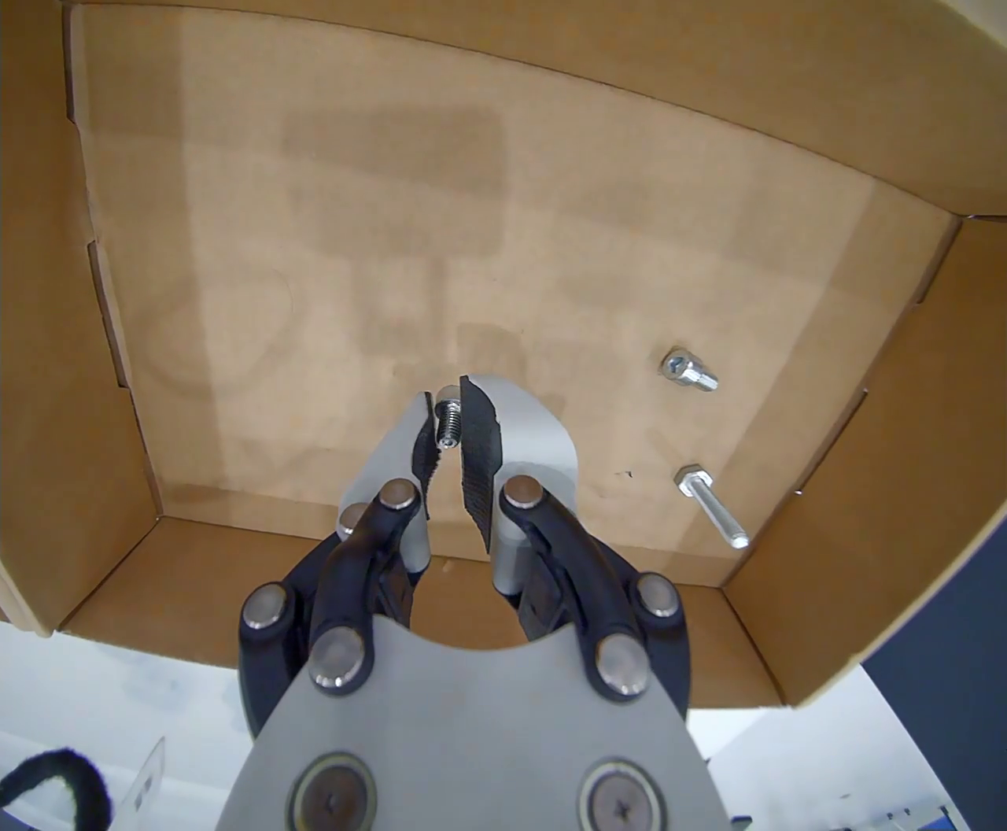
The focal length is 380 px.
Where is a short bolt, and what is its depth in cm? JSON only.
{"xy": [687, 371], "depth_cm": 13.7}
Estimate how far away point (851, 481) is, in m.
0.147
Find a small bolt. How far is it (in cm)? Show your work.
Pixel: (448, 425)
Edge pixels: (447, 387), (448, 449)
Size in the image = sqrt((448 - 447)**2 + (449 - 387)**2) = 62 px
Physical size ~ 2.2 cm
Depth = focal length * physical size / size in the image = 380 * 2.2 / 62 = 13.5 cm
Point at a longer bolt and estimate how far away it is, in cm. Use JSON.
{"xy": [711, 503], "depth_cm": 15.2}
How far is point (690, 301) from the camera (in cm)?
13.4
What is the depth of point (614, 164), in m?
0.114
